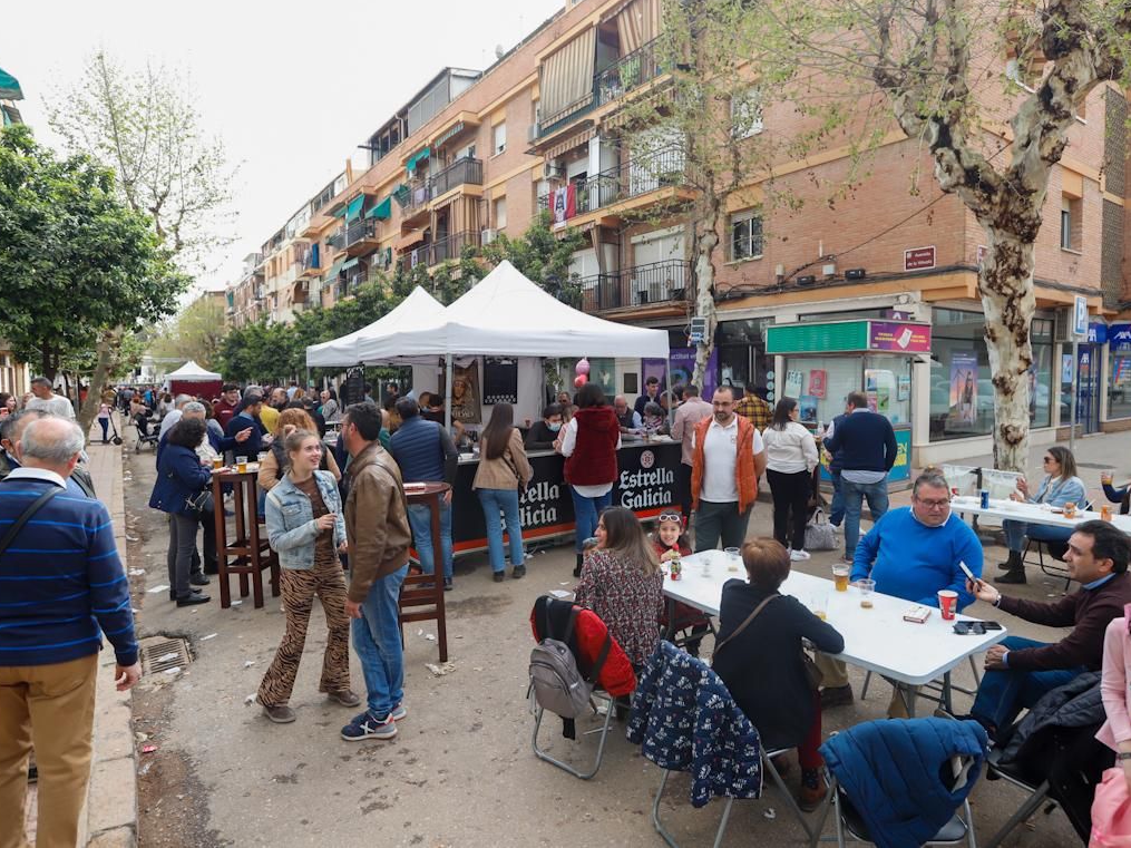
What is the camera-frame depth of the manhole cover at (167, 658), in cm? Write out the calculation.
Edges: (142, 655), (193, 655)
True size across the view ≈ 37.6 cm
Size in pixels = 193 − 142 = 51 px
Focal length ≈ 700 px
Distance from the camera = focal length × true size / size in pixels = 700 × 37.6 / 51 = 516.1 cm
